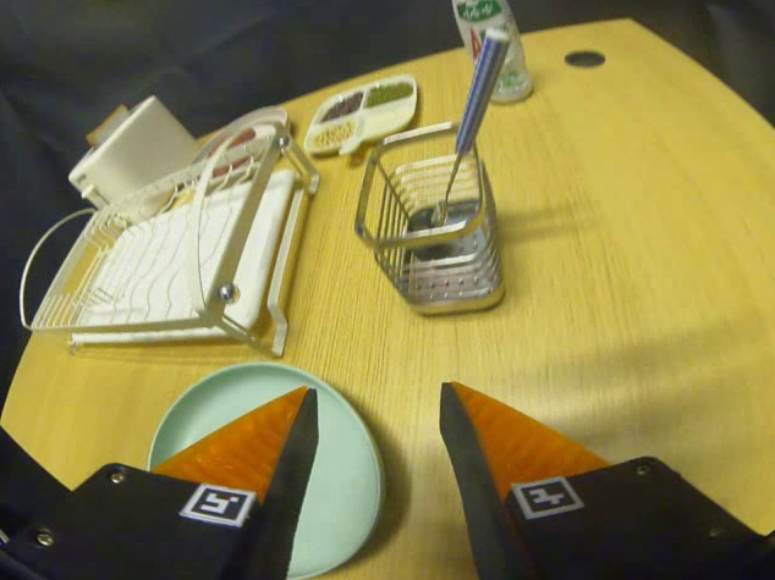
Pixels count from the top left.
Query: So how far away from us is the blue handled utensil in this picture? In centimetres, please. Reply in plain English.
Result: Roughly 17.5 cm from the viewpoint.
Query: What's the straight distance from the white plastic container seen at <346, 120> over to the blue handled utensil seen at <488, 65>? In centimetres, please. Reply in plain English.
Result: It's about 35.7 cm.
